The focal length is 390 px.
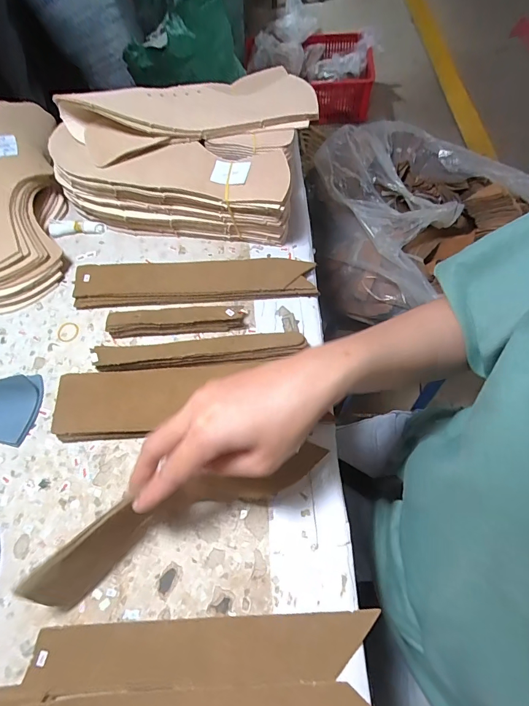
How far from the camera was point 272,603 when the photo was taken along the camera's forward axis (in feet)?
0.91

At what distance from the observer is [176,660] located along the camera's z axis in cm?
26.8

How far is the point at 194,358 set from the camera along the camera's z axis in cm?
35.1

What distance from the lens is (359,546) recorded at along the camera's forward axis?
46.1 cm

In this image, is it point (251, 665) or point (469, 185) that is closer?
point (251, 665)

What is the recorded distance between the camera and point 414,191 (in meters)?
0.70

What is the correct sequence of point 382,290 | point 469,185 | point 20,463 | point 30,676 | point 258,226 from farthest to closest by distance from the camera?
point 469,185 > point 382,290 > point 258,226 > point 20,463 > point 30,676

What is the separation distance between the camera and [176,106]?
1.339ft

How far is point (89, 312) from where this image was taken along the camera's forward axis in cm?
40.1

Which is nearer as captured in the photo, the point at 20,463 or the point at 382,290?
the point at 20,463

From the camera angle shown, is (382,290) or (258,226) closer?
(258,226)

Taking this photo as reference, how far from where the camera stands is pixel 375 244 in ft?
1.85

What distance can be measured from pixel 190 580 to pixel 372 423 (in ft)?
0.97

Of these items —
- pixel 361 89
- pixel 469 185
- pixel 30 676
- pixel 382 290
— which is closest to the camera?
pixel 30 676

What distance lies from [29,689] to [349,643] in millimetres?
218

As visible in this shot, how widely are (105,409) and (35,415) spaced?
7.7 centimetres

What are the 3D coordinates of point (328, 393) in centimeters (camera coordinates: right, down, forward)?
(3.9, 2.5, 23.6)

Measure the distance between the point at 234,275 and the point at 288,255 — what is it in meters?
0.07

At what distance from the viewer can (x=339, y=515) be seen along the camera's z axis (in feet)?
0.99

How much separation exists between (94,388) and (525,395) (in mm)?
316

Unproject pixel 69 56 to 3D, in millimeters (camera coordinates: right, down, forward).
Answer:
(-895, -1361, 1772)

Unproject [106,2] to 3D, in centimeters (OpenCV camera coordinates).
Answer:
(-66.8, -148.1, 163.1)
